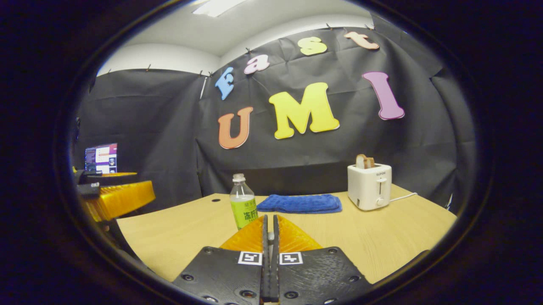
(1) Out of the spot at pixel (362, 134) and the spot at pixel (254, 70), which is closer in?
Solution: spot at pixel (362, 134)
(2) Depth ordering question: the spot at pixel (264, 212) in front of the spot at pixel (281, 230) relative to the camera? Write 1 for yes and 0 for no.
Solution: 0
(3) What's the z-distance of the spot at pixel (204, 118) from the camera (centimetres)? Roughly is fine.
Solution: 108
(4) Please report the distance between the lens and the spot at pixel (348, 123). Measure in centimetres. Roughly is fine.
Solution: 56
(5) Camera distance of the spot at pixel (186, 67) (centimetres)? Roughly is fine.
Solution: 106
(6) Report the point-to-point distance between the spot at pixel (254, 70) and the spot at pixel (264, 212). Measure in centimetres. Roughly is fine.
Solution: 108
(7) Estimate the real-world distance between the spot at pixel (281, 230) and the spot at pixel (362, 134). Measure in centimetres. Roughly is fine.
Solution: 61
